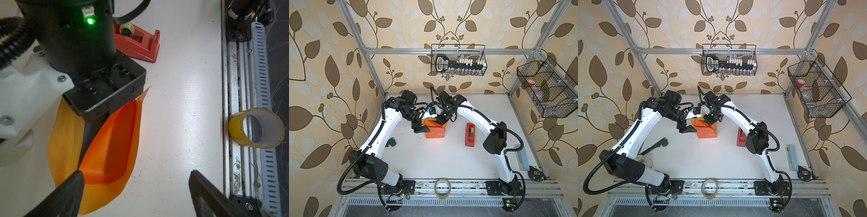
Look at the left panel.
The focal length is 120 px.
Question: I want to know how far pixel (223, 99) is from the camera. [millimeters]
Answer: 368 mm

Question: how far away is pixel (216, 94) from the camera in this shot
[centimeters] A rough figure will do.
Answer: 37 cm

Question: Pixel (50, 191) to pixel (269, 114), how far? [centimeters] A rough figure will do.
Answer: 59 cm

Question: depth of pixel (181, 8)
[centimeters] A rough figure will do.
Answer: 42 cm

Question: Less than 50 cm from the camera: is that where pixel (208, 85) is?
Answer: yes

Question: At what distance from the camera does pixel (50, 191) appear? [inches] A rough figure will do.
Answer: 12 in

